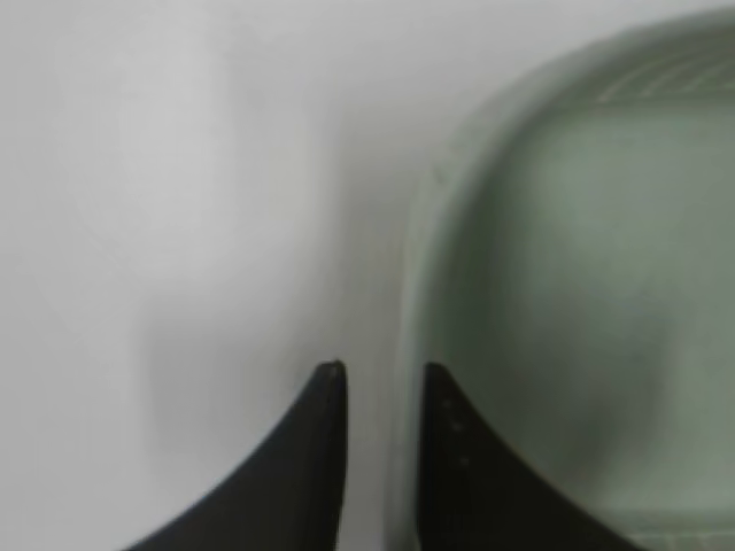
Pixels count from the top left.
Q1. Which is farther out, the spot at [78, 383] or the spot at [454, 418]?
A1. the spot at [78, 383]

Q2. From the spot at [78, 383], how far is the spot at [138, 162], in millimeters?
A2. 68 mm

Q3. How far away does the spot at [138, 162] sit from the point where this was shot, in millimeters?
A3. 150 mm

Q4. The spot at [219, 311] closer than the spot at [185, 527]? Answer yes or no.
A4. no

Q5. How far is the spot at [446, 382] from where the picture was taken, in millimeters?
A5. 107 mm

